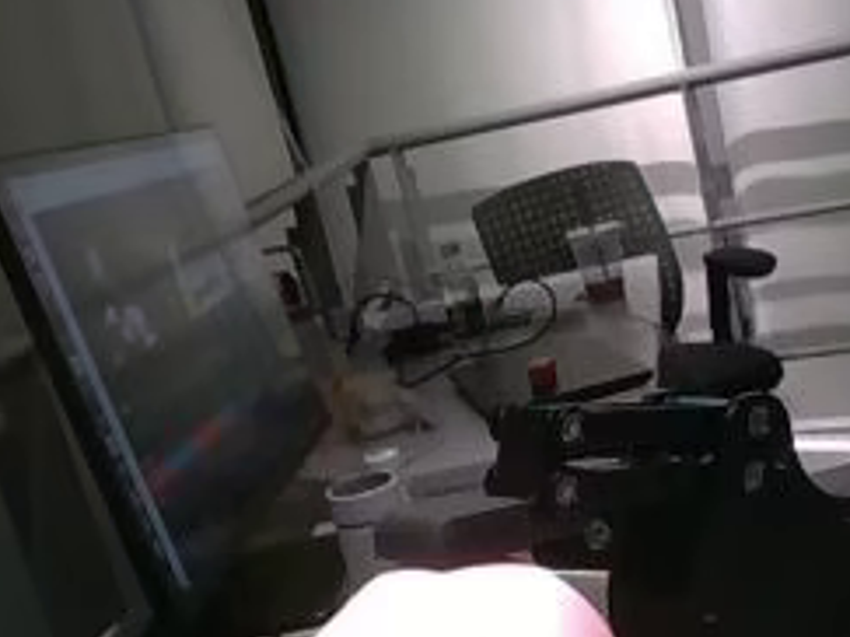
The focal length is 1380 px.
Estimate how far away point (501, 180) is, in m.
3.377
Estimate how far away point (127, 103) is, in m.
2.239
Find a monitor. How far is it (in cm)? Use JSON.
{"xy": [124, 239], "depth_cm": 113.6}
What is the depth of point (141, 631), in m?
1.302
